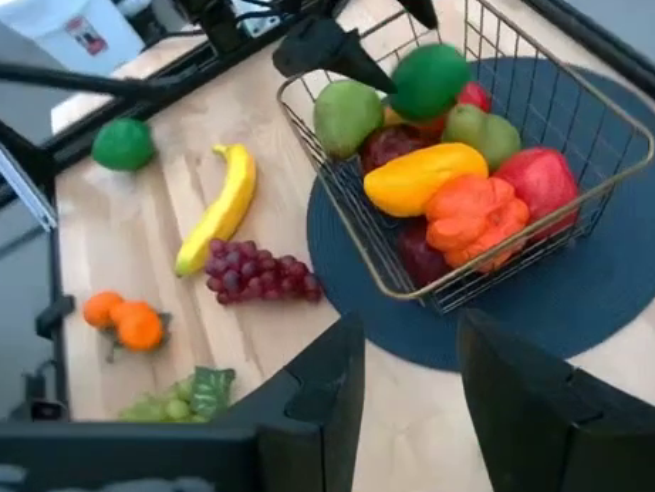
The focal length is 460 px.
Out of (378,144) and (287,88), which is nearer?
(378,144)

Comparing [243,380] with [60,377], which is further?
[60,377]

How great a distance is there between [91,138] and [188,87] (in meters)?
0.177

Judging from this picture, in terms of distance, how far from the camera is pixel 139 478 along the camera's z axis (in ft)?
0.121

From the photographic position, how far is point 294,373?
0.237 ft

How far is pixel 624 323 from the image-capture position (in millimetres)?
361

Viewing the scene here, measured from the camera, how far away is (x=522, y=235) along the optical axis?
11.96 inches

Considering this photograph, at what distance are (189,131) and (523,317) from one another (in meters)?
0.542

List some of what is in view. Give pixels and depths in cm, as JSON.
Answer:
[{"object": "orange pepper", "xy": [478, 219], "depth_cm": 33.3}, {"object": "yellow mango", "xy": [424, 177], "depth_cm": 38.0}]

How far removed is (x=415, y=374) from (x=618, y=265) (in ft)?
0.671

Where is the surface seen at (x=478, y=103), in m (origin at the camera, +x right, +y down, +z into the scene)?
(0.160, -0.151, 0.473)

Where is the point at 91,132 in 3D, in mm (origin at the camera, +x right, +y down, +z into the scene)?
(-378, -182, 771)

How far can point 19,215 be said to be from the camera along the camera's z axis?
0.835 m

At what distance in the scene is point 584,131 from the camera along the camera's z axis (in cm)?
45.3

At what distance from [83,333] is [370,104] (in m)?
0.447

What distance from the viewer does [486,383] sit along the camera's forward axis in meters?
0.083

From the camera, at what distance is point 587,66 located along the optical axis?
49.2 cm

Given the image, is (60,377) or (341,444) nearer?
(341,444)
